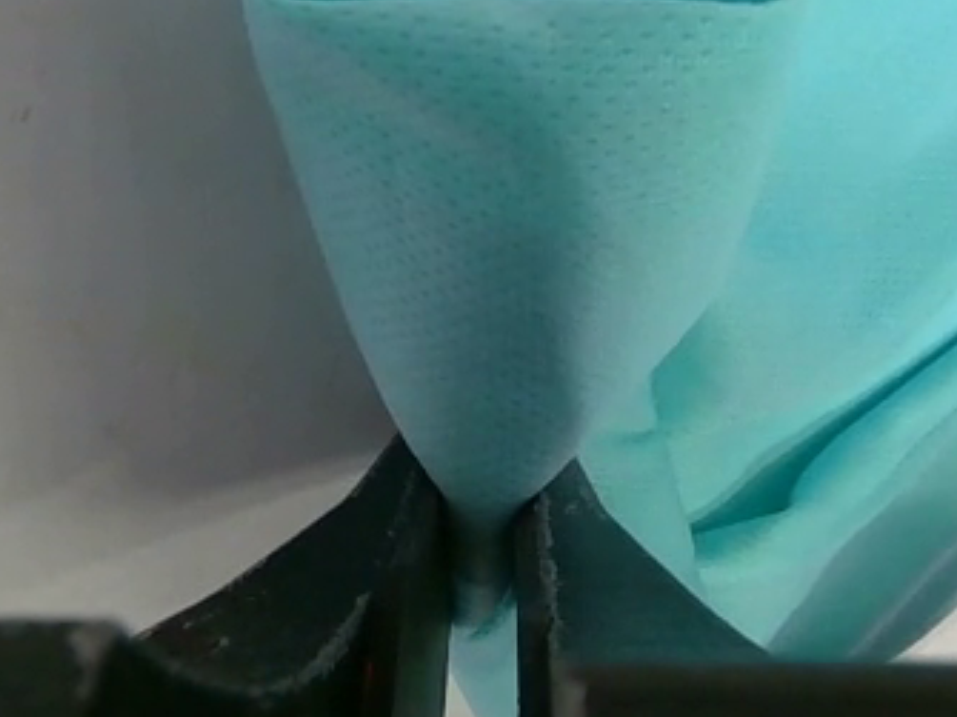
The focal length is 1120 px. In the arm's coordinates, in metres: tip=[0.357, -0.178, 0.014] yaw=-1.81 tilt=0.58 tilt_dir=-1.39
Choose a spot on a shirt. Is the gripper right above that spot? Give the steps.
Shirt: at (569, 184)
Spot straight below the gripper: (482, 425)
Offset right in the image ≈ -0.002 m
Offset up in the image ≈ 0.051 m
Image right, in the arm's axes = (cos(yaw), sin(yaw)) = (cos(-1.81), sin(-1.81)) = (-0.237, -0.972)
Image up, in the arm's axes = (-sin(yaw), cos(yaw)) = (0.972, -0.237)
Move = offset right × image right + offset up × image up = -0.002 × (-0.237, -0.972) + 0.051 × (0.972, -0.237) = (0.050, -0.010) m
New position = tip + move = (0.357, -0.178) + (0.050, -0.010) = (0.407, -0.188) m
Distance to move = √(0.050² + (-0.010)²) = 0.051 m
Lined up (within 0.02 m)? 0.051 ≥ 0.02, so no
